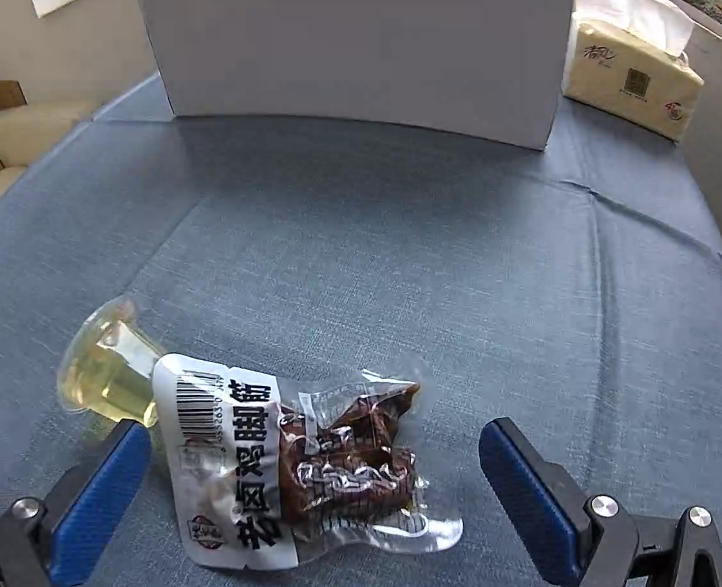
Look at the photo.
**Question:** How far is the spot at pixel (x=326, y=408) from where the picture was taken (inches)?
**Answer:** 4.8 inches

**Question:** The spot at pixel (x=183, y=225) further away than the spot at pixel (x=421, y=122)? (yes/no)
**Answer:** no

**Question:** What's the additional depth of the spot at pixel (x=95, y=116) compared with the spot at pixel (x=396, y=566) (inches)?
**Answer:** 8.0 inches

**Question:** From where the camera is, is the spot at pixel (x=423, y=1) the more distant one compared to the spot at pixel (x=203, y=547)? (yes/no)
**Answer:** yes

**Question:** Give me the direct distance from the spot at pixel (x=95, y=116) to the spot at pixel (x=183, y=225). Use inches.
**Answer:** 9.8 inches

